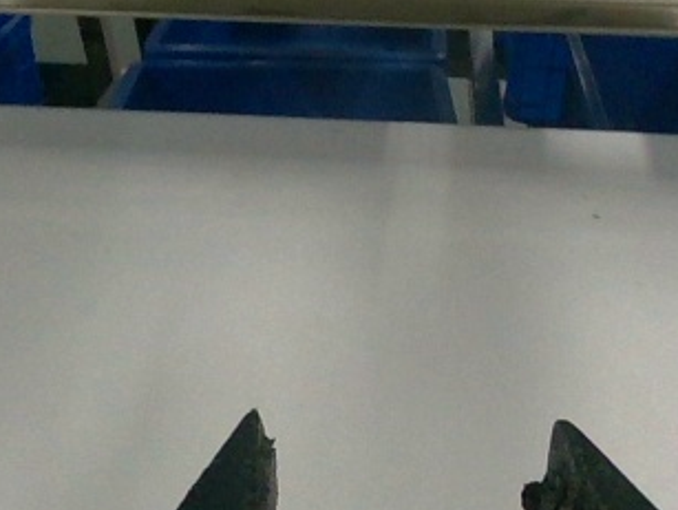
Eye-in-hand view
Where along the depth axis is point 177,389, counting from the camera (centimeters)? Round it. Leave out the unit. 35
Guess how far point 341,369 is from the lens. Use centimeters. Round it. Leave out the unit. 35
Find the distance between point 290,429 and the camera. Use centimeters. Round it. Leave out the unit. 33
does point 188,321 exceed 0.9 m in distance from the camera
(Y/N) N
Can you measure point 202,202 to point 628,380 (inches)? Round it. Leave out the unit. 8
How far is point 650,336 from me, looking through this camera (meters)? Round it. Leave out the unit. 0.36
